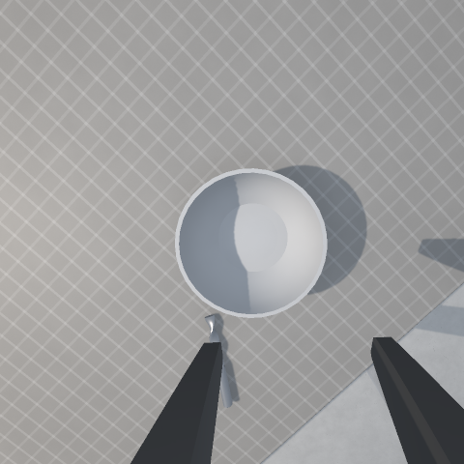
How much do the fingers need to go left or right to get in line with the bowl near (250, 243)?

0.025 metres left, roughly.

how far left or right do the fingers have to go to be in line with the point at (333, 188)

Roughly 0.048 metres right.

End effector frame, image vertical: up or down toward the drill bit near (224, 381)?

In the picture, down.

